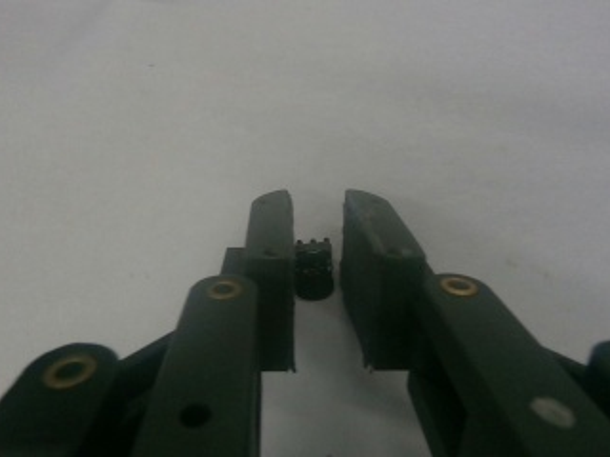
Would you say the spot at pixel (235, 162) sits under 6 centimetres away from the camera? No.
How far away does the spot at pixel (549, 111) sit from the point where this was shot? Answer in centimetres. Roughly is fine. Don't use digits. Thirteen centimetres.
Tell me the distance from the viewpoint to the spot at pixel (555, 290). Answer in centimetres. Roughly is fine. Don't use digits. Eleven centimetres.
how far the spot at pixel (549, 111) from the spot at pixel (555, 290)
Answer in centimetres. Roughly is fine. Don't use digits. Six centimetres.
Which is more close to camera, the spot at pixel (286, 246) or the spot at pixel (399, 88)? The spot at pixel (286, 246).
